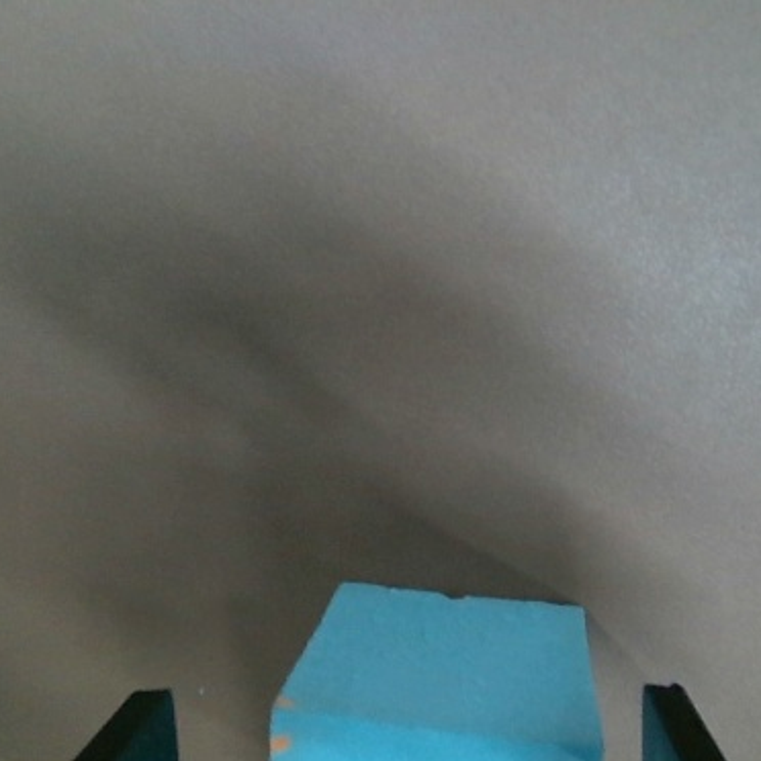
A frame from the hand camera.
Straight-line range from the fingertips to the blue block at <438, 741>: 1.1 in.
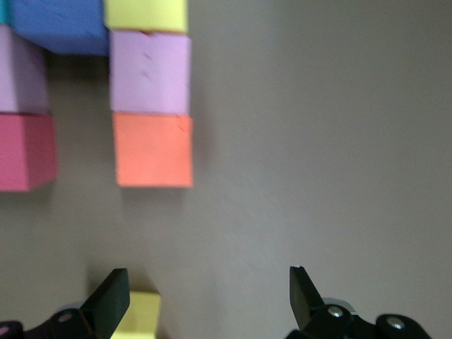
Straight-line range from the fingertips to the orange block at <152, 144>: 4.5 in.
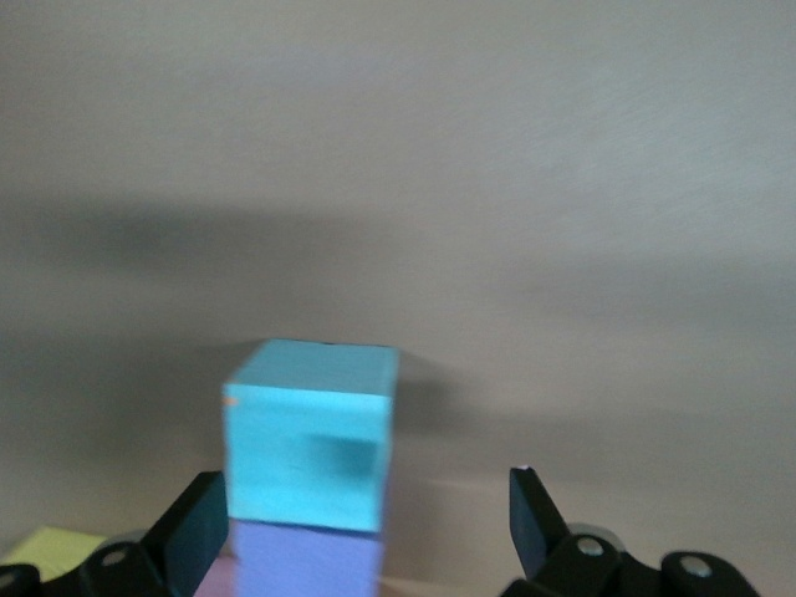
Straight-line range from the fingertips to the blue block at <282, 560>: 2.6 in.
